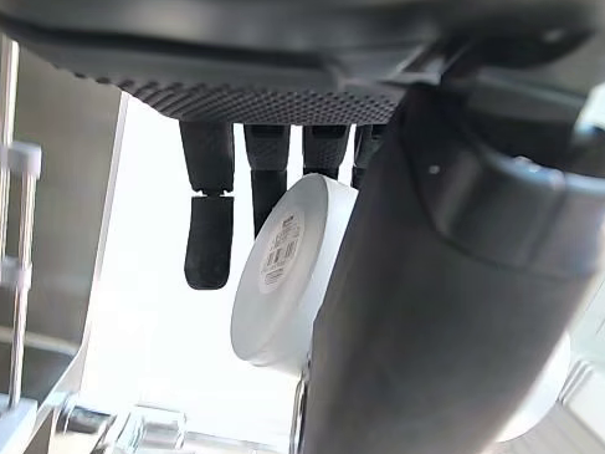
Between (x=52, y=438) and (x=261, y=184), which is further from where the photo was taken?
(x=52, y=438)

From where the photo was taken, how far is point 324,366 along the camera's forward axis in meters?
0.060

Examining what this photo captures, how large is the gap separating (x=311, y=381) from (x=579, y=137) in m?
0.054

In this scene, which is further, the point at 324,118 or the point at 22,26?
the point at 324,118

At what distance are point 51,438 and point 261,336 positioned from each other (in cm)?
40.4

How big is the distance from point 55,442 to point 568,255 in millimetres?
499

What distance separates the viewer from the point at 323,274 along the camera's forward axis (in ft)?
0.307

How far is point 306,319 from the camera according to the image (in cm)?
9.5

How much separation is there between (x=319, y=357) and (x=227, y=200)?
4.01 inches

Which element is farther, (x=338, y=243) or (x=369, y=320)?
(x=338, y=243)

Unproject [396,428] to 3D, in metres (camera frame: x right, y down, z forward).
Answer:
(0.014, 0.029, 0.053)

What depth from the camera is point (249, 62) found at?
4.7 centimetres

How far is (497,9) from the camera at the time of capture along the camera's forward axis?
0.040 metres

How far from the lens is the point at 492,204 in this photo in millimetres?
41

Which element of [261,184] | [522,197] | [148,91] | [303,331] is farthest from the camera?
[261,184]

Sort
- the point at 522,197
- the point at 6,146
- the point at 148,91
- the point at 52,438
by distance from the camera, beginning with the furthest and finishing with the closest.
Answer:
the point at 52,438
the point at 6,146
the point at 148,91
the point at 522,197

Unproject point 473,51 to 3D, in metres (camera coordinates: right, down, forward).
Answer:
(0.020, -0.021, 0.044)

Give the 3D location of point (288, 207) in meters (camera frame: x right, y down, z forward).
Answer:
(-0.004, -0.007, 0.124)

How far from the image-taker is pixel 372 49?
45 mm

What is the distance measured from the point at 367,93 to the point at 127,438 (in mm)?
394

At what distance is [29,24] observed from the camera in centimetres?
4.4

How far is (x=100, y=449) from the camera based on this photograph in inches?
13.24
